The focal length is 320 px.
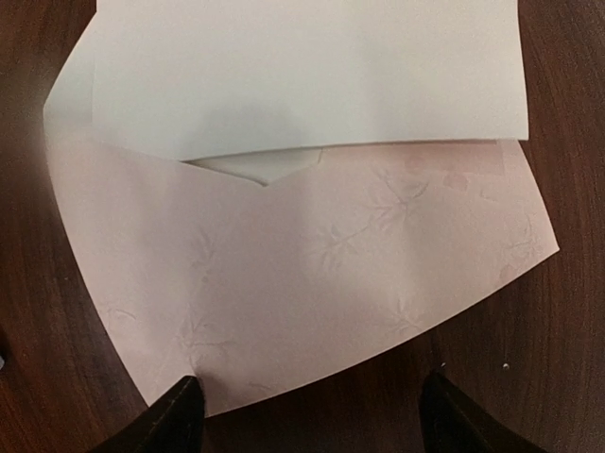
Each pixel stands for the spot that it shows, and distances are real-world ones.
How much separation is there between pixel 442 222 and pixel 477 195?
17 millimetres

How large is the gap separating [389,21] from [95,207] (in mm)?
113

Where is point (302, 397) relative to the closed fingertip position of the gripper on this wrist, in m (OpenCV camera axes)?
(-0.003, 0.003, 0.003)

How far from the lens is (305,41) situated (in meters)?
0.087

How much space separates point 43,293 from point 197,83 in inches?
3.80

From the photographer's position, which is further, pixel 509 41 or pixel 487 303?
pixel 487 303

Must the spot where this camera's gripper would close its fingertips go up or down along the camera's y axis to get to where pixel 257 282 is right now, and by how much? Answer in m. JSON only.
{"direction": "up", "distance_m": 0.037}

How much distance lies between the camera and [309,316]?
9.6 cm

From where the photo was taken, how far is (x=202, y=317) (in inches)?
3.70

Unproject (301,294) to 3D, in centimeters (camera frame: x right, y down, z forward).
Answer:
(-0.2, 2.1, 9.6)

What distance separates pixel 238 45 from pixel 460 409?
0.124 metres

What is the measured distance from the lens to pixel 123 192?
0.306 feet

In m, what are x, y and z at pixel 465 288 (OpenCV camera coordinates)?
(0.054, 0.022, 0.098)

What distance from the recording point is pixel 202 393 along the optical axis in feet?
0.307

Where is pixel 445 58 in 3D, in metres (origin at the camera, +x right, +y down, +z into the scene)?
(0.043, -0.052, 0.084)

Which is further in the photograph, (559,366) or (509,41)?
(559,366)

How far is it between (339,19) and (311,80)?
0.022 meters

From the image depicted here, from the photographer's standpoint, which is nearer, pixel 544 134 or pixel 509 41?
pixel 509 41

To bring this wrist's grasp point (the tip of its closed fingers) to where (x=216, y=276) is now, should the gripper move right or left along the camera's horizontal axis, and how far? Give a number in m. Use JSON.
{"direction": "left", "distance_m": 0.029}

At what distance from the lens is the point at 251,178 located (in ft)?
0.313

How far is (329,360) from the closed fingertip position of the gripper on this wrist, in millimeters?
13

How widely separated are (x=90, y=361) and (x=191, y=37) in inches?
4.75

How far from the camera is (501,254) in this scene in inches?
3.91

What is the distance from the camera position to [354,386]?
0.096 m

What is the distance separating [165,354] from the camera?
0.306 ft
